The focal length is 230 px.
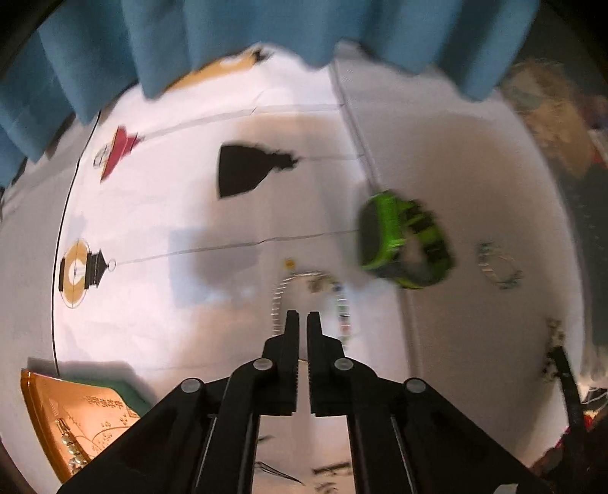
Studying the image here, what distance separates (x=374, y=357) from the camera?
138 mm

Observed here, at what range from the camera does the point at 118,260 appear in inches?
5.71

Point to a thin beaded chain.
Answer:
(304, 292)

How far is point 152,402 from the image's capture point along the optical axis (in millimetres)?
119

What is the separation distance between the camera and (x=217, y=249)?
0.152 meters

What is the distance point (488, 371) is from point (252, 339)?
196 mm

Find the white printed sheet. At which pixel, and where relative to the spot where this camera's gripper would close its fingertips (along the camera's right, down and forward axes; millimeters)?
(171, 209), offset (-101, -72, 28)

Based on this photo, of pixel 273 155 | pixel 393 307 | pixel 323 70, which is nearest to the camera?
pixel 393 307

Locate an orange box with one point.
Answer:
(64, 414)

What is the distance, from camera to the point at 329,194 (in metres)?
0.168

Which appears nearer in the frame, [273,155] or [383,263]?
[383,263]

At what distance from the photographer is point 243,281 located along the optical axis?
0.147 m

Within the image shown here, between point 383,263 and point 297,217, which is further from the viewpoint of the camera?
point 297,217

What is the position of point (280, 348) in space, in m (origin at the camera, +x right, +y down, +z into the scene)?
(-0.009, 0.037, 0.091)

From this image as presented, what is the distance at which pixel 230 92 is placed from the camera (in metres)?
0.189

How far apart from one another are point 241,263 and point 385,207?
0.316 ft

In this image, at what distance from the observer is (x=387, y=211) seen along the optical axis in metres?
0.124

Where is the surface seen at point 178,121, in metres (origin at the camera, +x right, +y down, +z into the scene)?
(-0.125, -0.138, 0.183)

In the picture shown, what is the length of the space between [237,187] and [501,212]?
0.253 metres

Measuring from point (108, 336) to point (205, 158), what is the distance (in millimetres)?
167
